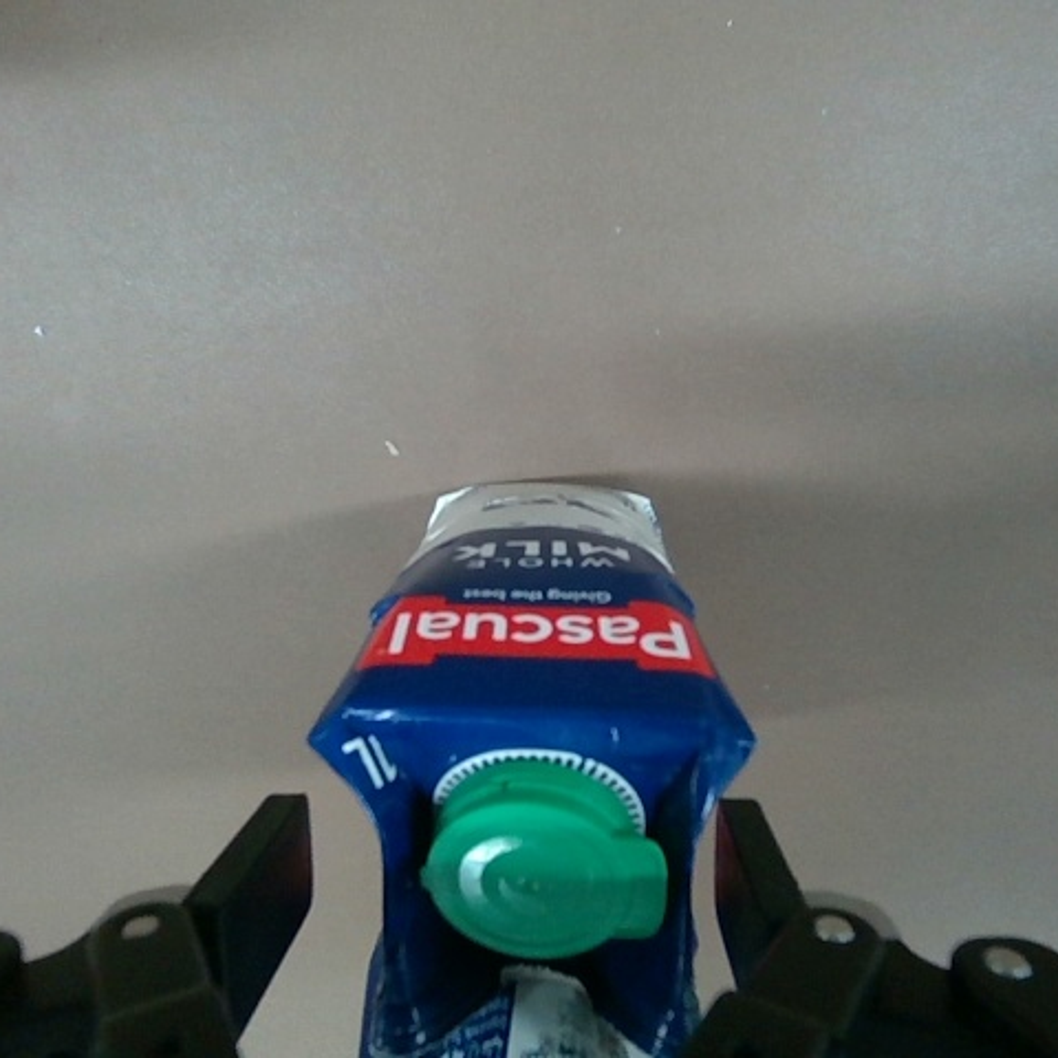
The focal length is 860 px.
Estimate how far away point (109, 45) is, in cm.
26.4
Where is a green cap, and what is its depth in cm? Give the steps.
Position in the image: (541, 851)
Endpoints: (437, 829), (663, 902)
Apparent size = √((663 - 437)² + (902 - 829)²) = 237 px
Physical size ≈ 3.4 cm
Distance from the camera = focal length · physical size / apparent size = 860 · 3.4 / 237 = 12.3 cm
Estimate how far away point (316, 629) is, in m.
0.316
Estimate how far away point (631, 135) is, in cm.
27.4
